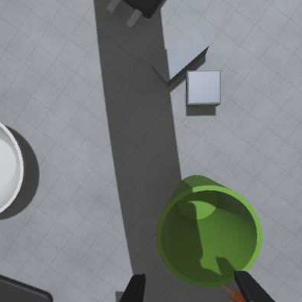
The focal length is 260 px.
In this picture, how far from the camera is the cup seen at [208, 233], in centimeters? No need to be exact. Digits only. 22
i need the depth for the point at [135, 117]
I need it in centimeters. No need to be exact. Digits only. 25
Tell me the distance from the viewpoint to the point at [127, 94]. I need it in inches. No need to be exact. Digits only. 10
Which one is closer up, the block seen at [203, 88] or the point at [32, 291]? block seen at [203, 88]
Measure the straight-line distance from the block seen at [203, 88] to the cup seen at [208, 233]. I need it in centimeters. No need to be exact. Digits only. 12
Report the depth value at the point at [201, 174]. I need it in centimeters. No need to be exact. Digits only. 25
